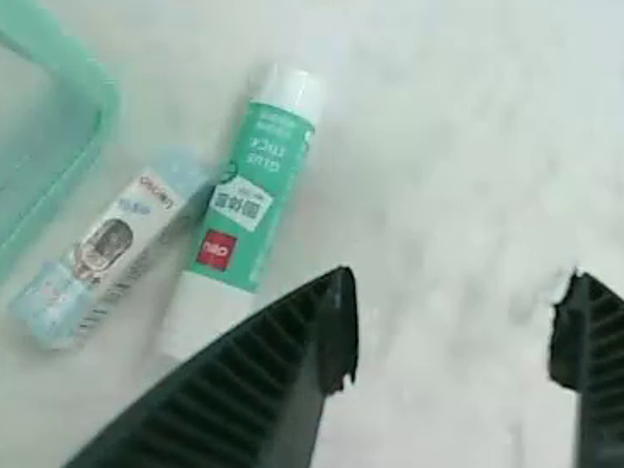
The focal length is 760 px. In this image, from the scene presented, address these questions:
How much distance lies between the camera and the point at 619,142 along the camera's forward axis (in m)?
0.21

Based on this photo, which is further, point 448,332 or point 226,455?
point 448,332

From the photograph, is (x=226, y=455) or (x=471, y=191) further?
(x=471, y=191)

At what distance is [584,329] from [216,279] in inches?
4.25

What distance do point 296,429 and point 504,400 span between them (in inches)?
4.21

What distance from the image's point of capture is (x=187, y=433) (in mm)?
98

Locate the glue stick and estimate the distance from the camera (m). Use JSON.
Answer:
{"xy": [247, 203], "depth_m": 0.203}

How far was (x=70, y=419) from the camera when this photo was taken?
222mm

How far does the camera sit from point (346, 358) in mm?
137

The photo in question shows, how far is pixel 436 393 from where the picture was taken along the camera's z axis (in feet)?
0.67

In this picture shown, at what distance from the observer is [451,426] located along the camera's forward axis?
0.665ft

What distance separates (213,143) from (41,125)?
53 mm

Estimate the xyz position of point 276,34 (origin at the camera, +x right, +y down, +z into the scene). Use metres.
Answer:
(-0.011, -0.060, 0.231)

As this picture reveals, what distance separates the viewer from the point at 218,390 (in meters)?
0.11

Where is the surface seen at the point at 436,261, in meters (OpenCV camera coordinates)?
(0.034, 0.008, 0.210)

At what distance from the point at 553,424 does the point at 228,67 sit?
0.14 metres

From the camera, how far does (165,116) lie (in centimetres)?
23.3
